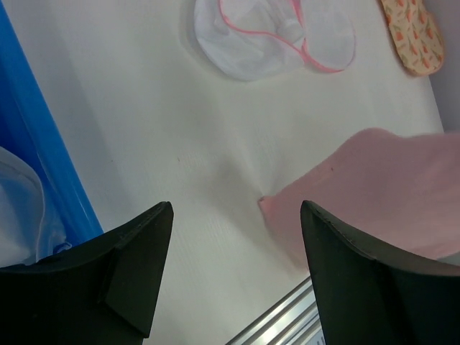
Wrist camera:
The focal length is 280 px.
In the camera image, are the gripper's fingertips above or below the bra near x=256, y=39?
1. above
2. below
2
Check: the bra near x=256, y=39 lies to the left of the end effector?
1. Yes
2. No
2
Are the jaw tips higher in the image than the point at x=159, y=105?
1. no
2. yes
1
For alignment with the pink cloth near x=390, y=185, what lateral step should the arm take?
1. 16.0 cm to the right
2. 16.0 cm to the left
1
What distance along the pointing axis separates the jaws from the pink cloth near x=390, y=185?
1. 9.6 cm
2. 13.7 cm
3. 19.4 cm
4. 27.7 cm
1
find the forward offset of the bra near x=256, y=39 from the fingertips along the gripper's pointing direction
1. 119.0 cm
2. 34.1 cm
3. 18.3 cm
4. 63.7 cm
2
